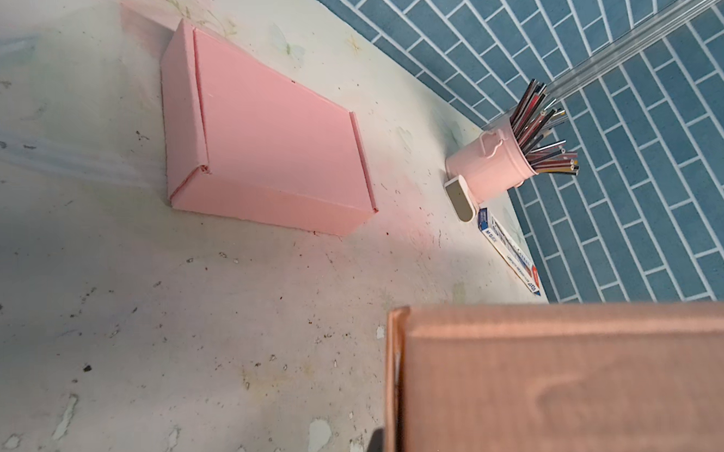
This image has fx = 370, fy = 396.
[request] how far away is pixel 295,179 from the camera in this shot
[reply] 263 millimetres
[request] how far away is pixel 654,233 from the camera in this shot
[reply] 653 millimetres
[request] how far away is pixel 251,440 from the camera in this shot
[reply] 217 millimetres
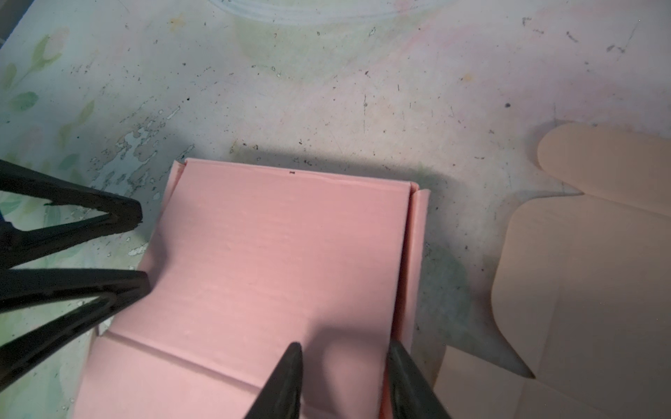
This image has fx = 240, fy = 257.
[request] how far away is pixel 390,92 from the camera in this shot
[reply] 180 millimetres
[request] how far away is pixel 614,283 from the camera in this shot
[reply] 126 millimetres
[request] how far away is pixel 616,388 from the camera in this shot
[reply] 117 millimetres
